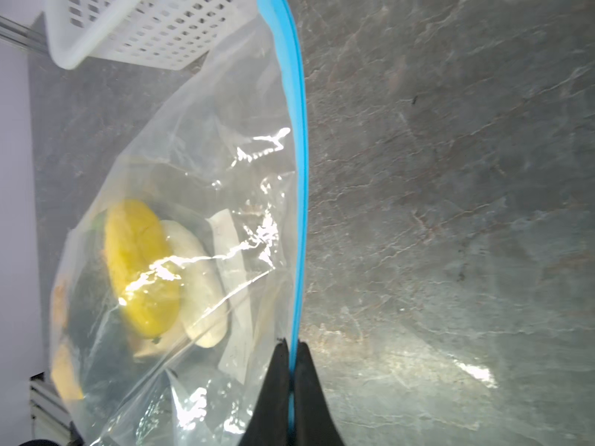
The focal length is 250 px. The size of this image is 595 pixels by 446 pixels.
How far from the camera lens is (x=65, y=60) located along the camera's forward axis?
195 mm

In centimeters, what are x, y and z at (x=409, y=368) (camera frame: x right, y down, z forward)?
(7.9, 9.6, 18.3)

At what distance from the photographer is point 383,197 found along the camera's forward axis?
0.609ft

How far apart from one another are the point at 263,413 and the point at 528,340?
0.556ft

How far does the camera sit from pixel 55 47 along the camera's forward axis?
0.203 metres

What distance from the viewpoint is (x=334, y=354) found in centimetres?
20.9

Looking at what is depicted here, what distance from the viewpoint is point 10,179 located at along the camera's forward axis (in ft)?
1.740

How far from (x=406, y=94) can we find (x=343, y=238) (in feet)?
0.348

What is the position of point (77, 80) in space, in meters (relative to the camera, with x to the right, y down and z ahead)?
(-0.375, -0.227, 0.407)

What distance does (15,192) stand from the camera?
0.535m

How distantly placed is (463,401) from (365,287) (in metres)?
0.087

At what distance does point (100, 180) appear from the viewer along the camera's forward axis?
0.380m

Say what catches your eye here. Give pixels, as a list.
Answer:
- label (230, 251)

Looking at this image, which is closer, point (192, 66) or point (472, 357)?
point (472, 357)

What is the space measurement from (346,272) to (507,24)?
0.583ft

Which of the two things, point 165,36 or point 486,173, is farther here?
point 165,36

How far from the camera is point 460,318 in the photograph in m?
0.168

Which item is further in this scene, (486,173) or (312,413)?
(486,173)
